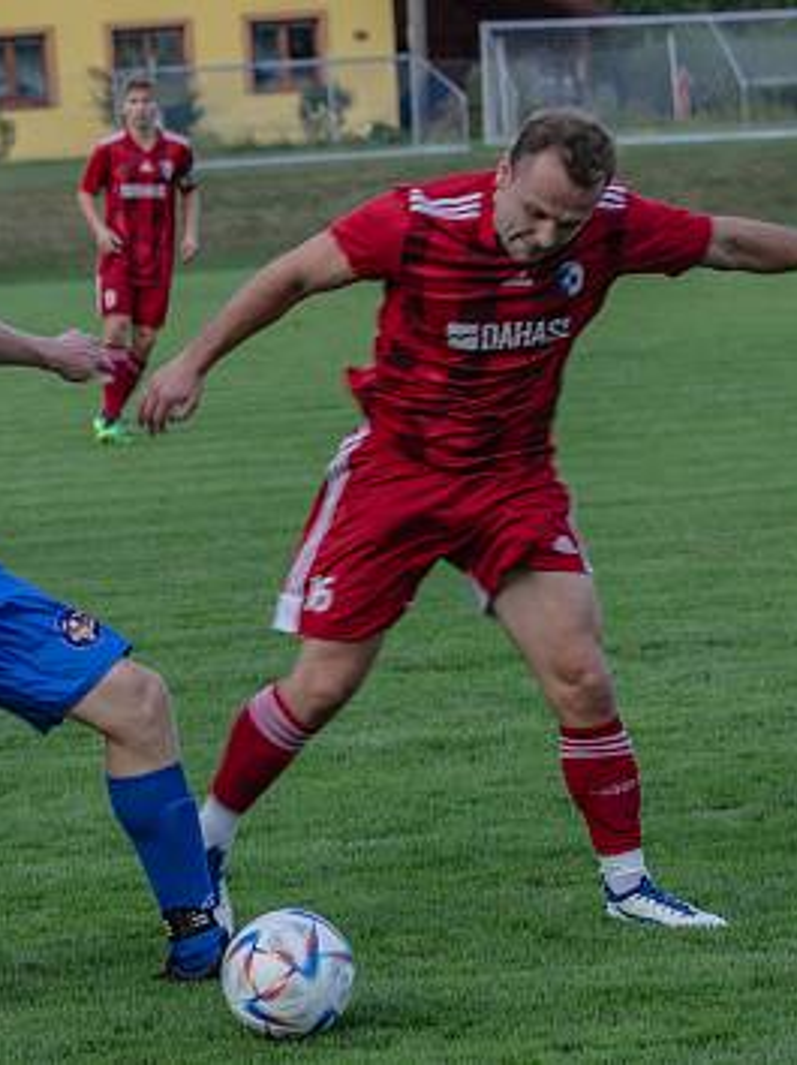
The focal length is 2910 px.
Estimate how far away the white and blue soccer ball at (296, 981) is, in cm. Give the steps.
Edge pixels: (220, 972), (356, 972)
Real span: about 26.2 cm
Apparent span = 356 - 220 = 136 px
Distance from the camera = focal length * real span / apparent span = 2910 * 26.2 / 136 = 560.6 cm
